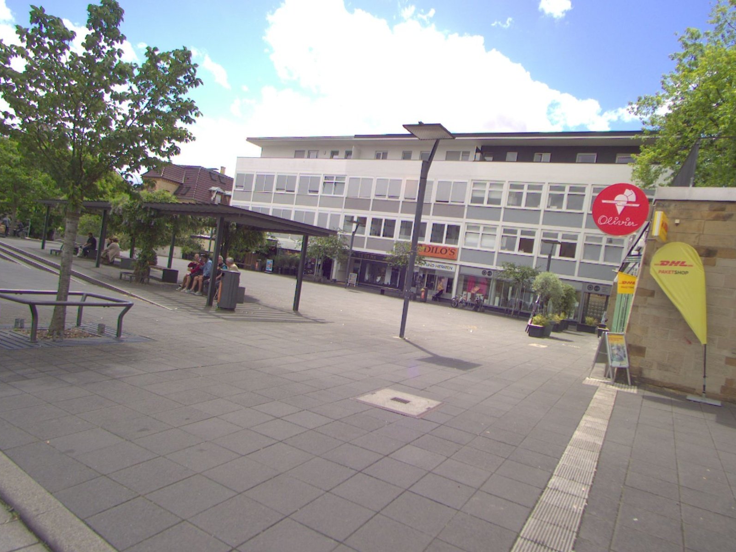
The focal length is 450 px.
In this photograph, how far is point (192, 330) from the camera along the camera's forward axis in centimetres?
875

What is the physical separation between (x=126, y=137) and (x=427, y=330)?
998 cm

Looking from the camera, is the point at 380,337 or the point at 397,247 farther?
the point at 397,247

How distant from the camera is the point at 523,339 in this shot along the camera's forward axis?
15.7 m

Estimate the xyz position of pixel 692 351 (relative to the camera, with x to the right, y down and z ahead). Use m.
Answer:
(5.81, 1.29, 7.77)

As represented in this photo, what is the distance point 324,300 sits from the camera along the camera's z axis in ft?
69.1

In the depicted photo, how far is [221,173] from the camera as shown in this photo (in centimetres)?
6467

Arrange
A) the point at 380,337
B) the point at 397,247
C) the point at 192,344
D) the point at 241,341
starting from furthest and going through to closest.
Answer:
the point at 397,247 > the point at 380,337 > the point at 241,341 > the point at 192,344

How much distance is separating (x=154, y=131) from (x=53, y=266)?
14.9m

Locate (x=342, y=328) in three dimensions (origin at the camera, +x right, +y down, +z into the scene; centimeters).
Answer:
(-66, 133, 1198)

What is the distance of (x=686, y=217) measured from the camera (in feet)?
26.3

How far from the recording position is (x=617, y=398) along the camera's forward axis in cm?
694

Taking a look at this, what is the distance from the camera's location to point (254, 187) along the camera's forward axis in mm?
48801

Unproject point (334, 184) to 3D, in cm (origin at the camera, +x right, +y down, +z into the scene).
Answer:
(-309, -829, 4337)

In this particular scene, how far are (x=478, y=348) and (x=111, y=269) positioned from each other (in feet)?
55.1

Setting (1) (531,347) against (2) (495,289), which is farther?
(2) (495,289)

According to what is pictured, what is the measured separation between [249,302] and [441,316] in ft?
32.9

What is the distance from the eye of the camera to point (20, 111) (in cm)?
641

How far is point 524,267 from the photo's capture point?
29313mm

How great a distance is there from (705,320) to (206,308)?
35.9 feet

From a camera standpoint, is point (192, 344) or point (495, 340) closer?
point (192, 344)

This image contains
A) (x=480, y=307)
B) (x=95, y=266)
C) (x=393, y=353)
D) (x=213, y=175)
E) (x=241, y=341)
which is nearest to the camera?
(x=241, y=341)

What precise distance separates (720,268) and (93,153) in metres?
10.3
